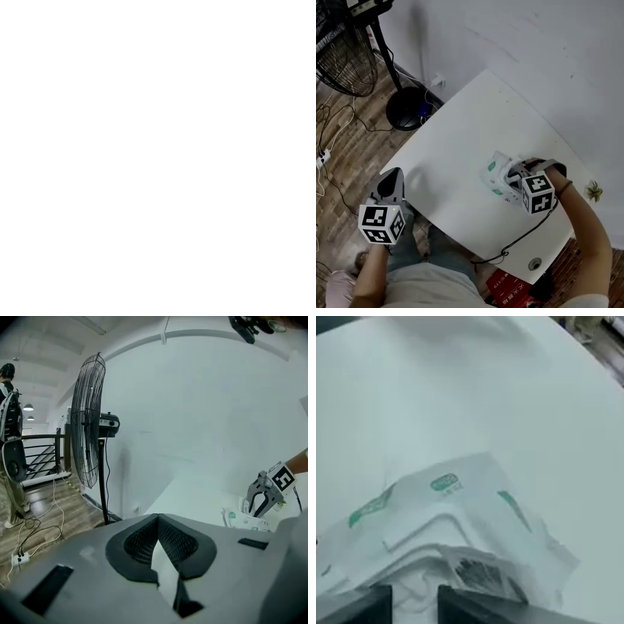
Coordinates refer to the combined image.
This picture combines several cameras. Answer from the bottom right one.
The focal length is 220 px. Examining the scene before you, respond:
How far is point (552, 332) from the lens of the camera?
0.283 metres

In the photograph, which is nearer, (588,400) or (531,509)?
(531,509)

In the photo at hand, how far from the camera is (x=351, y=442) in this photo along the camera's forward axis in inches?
6.09

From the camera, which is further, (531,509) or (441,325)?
(441,325)

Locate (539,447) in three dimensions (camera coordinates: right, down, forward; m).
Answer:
(0.061, -0.020, 0.197)

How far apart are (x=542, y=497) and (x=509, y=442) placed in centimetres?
5.2

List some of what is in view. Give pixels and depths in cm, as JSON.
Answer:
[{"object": "pack", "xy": [391, 517], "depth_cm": 10.2}]

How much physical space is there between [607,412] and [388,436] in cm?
23.9

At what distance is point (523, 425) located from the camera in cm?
20.2

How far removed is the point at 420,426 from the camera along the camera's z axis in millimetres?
175

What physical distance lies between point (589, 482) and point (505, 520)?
12.4 centimetres

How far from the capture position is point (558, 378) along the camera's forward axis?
243mm

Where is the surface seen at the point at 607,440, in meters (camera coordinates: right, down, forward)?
(0.145, -0.032, 0.226)

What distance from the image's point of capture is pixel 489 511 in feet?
0.372

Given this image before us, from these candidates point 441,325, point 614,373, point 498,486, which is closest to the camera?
point 498,486

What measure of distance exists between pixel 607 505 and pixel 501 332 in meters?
0.221

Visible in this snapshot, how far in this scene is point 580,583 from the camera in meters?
0.161

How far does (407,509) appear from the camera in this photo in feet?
0.343
